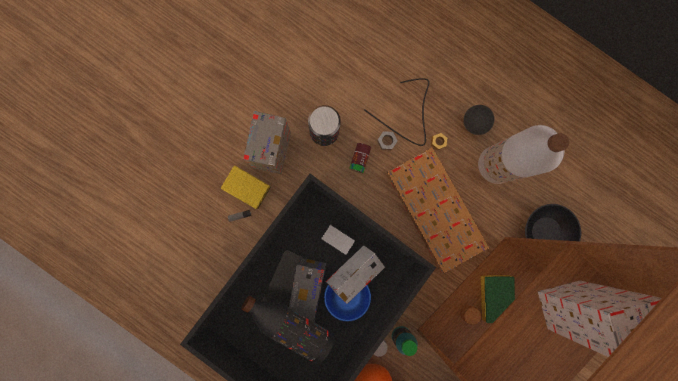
lens-to-bowl near column 553, row 224 distance (metres)	1.149
estimated depth of the nut near column 442, row 137 (metres)	1.148
range the box near column 436, row 210 to the bowl near column 553, row 224 (metres)	0.273
depth reading for the spot at pixel column 194, row 182 (metres)	1.138
the nut near column 442, row 137 to the spot at pixel column 334, row 10 dist (metres)	0.382
estimated 3D distance, the spot at pixel column 194, row 182 to the spot at pixel column 271, row 360 (metres)	0.425
